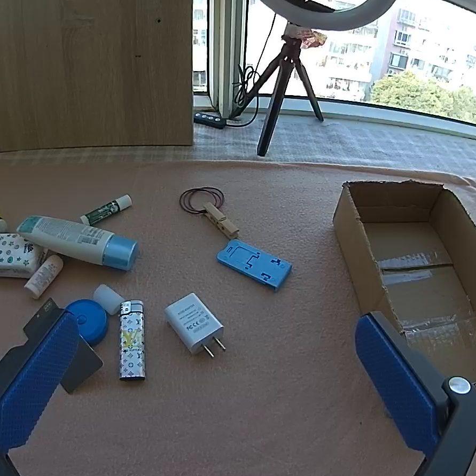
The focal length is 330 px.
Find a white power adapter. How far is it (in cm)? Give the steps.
Pixel: (197, 327)
Edge pixels: (181, 339), (214, 315)
Apparent span = √((214 - 181)² + (339 - 315)²) = 41 px
True span ≈ 3.6 cm
Depth = focal length × true span / apparent span = 330 × 3.6 / 41 = 29.0 cm
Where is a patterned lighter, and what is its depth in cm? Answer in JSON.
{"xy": [132, 325], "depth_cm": 29.1}
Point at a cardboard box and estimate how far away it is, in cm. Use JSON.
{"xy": [420, 262], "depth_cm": 34.7}
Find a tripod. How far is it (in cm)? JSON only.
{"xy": [286, 61], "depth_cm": 47.5}
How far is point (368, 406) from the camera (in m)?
0.24
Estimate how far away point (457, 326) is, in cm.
27.8
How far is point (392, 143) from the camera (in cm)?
57.0
